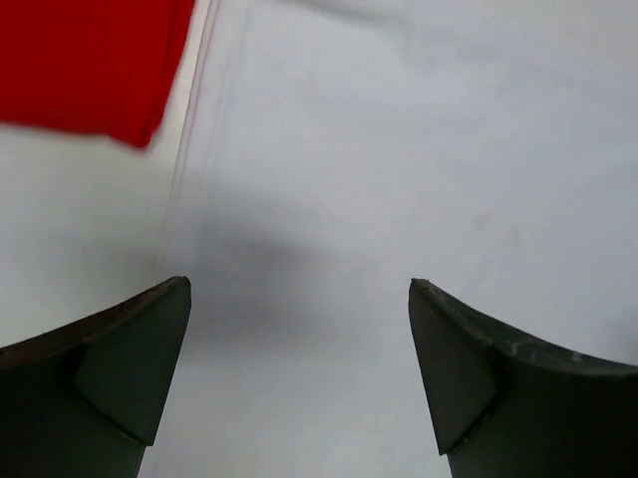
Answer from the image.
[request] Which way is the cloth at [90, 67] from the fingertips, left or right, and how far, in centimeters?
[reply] 10.4 cm left.
